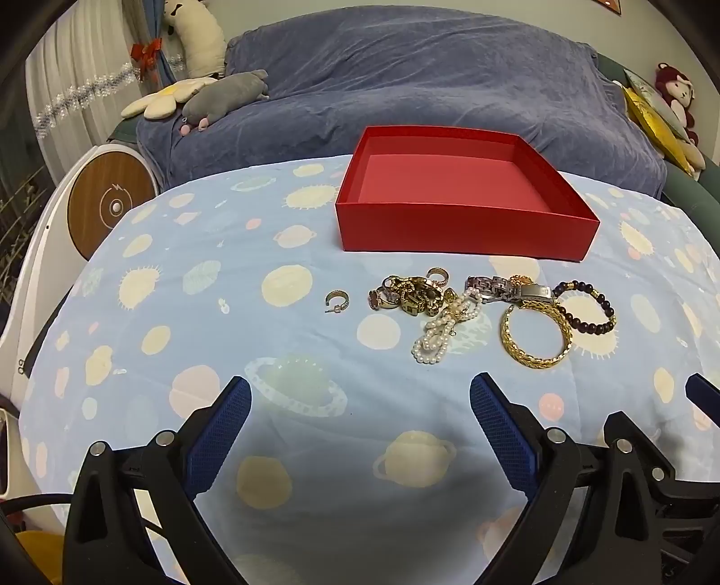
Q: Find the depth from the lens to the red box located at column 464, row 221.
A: It's about 21 centimetres away.
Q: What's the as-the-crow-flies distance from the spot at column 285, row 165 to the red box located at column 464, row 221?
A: I get 33 centimetres.
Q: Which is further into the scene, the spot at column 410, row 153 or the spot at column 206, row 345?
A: My answer is the spot at column 410, row 153.
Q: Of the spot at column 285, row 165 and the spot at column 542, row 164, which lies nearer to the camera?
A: The spot at column 542, row 164 is in front.
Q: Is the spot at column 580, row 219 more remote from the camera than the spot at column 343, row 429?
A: Yes.
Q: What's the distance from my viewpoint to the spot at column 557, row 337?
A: The camera is 17 centimetres from the spot at column 557, row 337.
